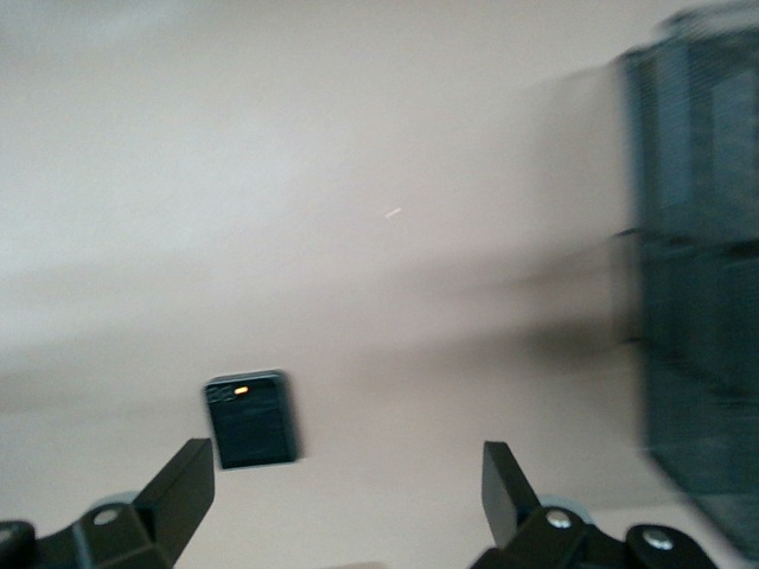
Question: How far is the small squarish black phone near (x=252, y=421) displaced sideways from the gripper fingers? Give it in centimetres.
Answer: left by 10.3 centimetres

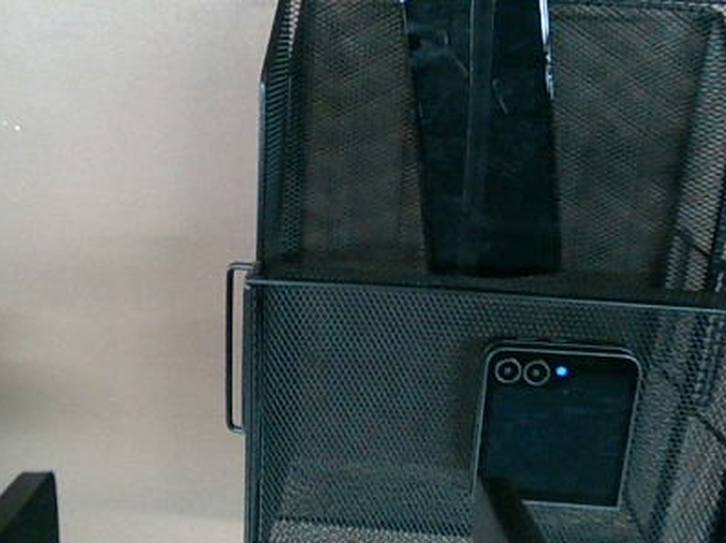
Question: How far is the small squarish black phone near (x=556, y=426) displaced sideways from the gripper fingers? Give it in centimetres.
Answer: right by 12.5 centimetres

